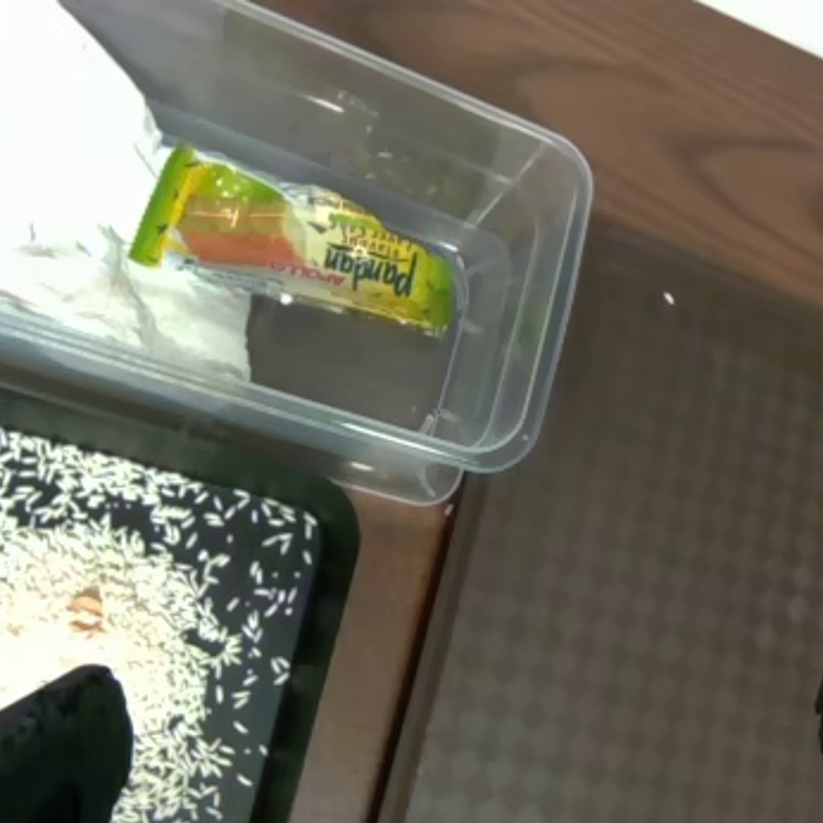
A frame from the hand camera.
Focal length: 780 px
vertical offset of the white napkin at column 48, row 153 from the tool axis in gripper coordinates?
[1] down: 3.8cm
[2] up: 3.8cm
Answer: 2
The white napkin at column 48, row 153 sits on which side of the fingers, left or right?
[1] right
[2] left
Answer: 2
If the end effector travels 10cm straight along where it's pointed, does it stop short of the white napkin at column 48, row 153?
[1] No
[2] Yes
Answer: 2
